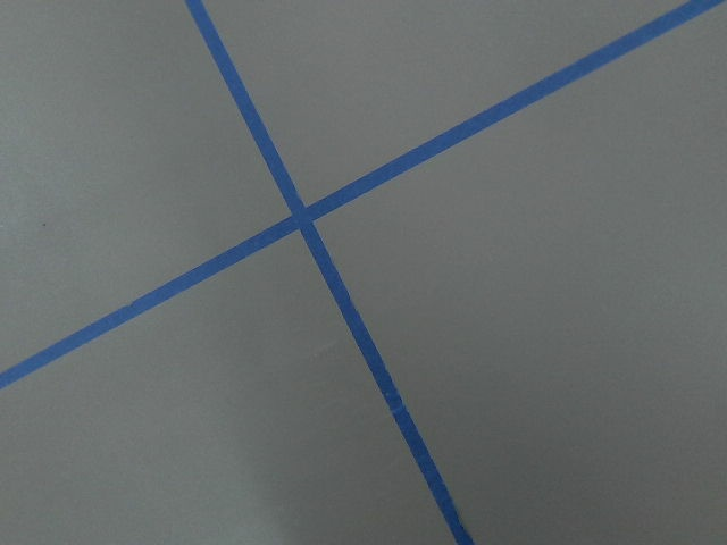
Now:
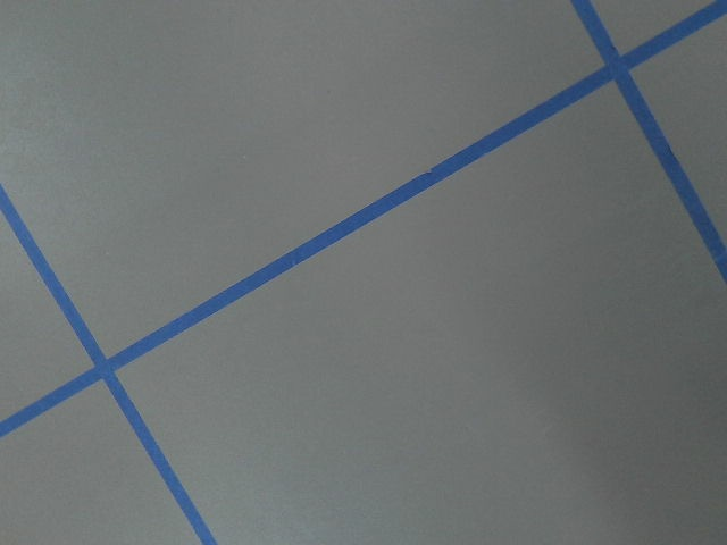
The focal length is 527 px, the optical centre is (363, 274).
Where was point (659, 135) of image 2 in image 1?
[340, 285]
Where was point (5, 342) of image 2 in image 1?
out of view
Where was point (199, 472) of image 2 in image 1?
out of view
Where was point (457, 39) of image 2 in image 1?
[159, 181]
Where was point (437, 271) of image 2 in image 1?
[134, 399]
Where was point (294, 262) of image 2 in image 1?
[6, 378]
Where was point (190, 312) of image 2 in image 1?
out of view
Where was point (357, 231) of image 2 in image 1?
[63, 352]
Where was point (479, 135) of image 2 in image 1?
[176, 272]
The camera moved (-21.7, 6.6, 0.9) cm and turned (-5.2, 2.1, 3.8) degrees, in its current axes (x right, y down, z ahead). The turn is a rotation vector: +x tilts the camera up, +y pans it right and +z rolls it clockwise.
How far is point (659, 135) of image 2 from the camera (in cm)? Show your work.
Match in image 1: (340, 285)
Lens distortion: small
With the camera's turn undone = (340, 285) rotated by (5.2, -2.1, -3.8) degrees = (320, 239)
Parallax in x = 320 - 659 = -339 px
Pixels from centre = 320 - 363 = -43 px
Depth = (focal length * move right - pixels from centre * move ahead) / parallax = (527 * (-21.7) - (-43) * 0.9) / (-339) = (-11435.9 - (-38.7)) / (-339) = -11397.2 / (-339) = 33.6 cm
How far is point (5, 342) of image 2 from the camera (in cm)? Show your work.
Match in image 1: out of view, so can't triangulate
Depth by eye ≈ 38.7 cm
